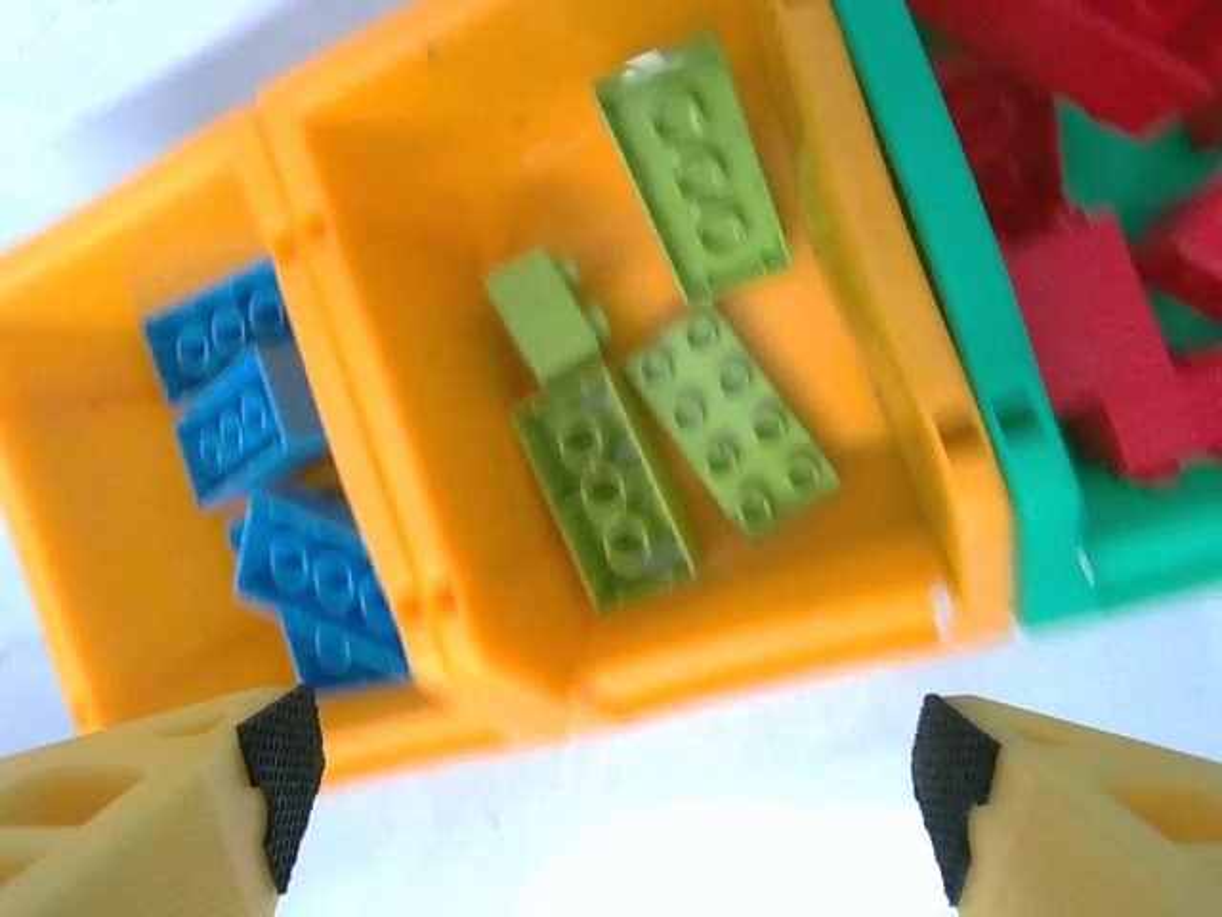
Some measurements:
Input: To push the blue lego near (x=252, y=428) off the farther of the photo's left and right edges, which side of it do I poke, right or left?
A. right
B. left
Output: B. left
Input: If this photo were cropped to just its right half, would most of the blue lego near (x=252, y=428) survive the crop?
A. yes
B. no
Output: B. no
